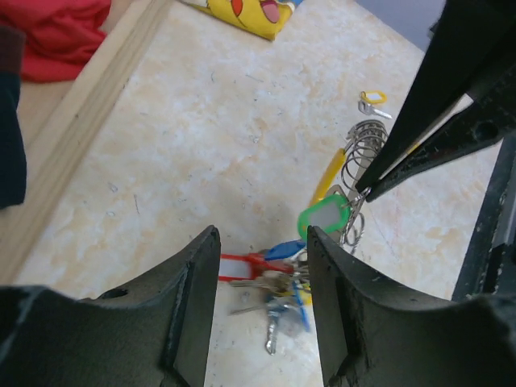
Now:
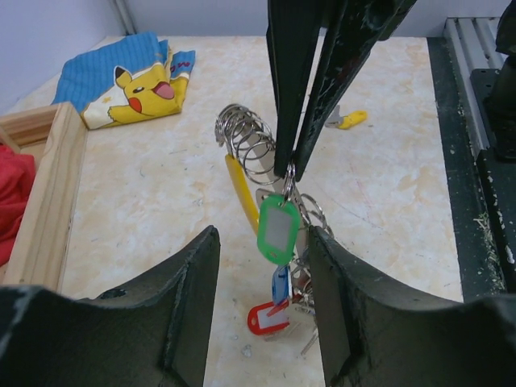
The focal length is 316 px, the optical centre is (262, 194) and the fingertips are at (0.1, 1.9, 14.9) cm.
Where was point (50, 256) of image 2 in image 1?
[103, 105]
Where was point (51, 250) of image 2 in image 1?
[105, 99]
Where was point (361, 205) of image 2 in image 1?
[390, 230]
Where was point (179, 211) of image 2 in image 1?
[233, 136]
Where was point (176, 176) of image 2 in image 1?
[243, 100]
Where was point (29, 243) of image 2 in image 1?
[95, 82]
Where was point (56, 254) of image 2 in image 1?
[107, 106]
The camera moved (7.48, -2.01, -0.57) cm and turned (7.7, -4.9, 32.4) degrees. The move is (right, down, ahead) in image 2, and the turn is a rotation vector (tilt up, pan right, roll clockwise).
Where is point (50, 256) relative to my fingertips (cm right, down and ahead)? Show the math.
In image 1: (103, 105)
Lens distortion: small
Corrected for the turn = (103, 105) rotated by (-7.7, 4.9, -32.4) degrees = (126, 236)
Shift in x = 126 − 50 = 76 px
Pixels from centre = 126 − 262 = -136 px
Depth = (focal length × move right − pixels from centre × move ahead) / shift = (316 × 7.48 − (-136) × (-0.57)) / 76 = (2363.68 − 77.52) / 76 = 2286.16 / 76 = 30.1 cm
Right of the camera ≈ -20.5 cm
Down from the camera ≈ 6.0 cm
Offset = (right, down, depth) − fingertips = (-20.5, 6.0, 30.1) − (0.1, 1.9, 14.9) = (-20.6, 4.1, 15.2) cm
Between the fingers? no
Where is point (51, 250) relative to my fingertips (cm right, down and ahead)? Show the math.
In image 1: (105, 99)
Lens distortion: small
Corrected for the turn = (105, 99) rotated by (-7.7, 4.9, -32.4) degrees = (124, 230)
Shift in x = 124 − 51 = 73 px
Pixels from centre = 124 − 262 = -138 px
Depth = (focal length × move right − pixels from centre × move ahead) / shift = (316 × 7.48 − (-138) × (-0.57)) / 73 = (2363.68 − 78.66) / 73 = 2285.02 / 73 = 31.3 cm
Right of the camera ≈ -21.2 cm
Down from the camera ≈ 5.6 cm
Offset = (right, down, depth) − fingertips = (-21.2, 5.6, 31.3) − (0.1, 1.9, 14.9) = (-21.3, 3.7, 16.4) cm
Between the fingers? no
